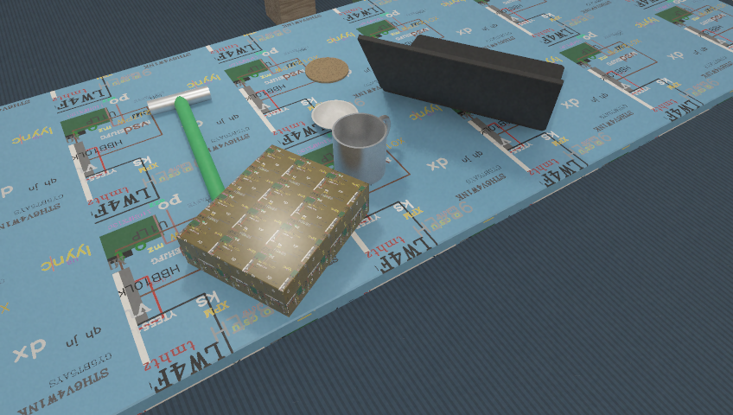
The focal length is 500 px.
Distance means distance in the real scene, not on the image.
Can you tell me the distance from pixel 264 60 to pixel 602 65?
69.3 cm

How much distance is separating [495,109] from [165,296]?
603 millimetres

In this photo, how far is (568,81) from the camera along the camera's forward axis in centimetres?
98.9

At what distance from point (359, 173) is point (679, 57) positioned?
2.505ft

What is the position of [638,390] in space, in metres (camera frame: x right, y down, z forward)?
(0.809, 0.544, 1.493)

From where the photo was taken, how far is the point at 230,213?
2.227ft

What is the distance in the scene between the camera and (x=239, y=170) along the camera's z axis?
2.695 feet

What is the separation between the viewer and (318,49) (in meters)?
1.068

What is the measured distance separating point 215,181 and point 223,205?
97 mm

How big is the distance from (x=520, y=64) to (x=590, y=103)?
0.521ft

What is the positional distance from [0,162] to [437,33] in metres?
0.874

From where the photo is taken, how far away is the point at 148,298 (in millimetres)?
660

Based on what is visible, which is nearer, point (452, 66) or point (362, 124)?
point (452, 66)

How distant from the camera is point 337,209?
2.240 ft

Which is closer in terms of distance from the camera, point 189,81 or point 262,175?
point 262,175

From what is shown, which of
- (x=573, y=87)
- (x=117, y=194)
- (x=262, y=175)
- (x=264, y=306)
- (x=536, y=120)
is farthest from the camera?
(x=573, y=87)

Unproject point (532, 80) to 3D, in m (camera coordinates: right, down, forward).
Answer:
(0.236, -0.180, 0.715)

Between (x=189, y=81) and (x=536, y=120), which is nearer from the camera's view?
(x=536, y=120)

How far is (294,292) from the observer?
62.6 cm

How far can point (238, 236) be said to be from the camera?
2.139ft

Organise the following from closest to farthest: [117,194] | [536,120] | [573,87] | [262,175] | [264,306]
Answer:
[264,306], [262,175], [117,194], [536,120], [573,87]

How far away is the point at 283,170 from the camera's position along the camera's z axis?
0.734 meters

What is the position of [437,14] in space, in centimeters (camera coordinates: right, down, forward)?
(16.6, -45.1, 117.0)
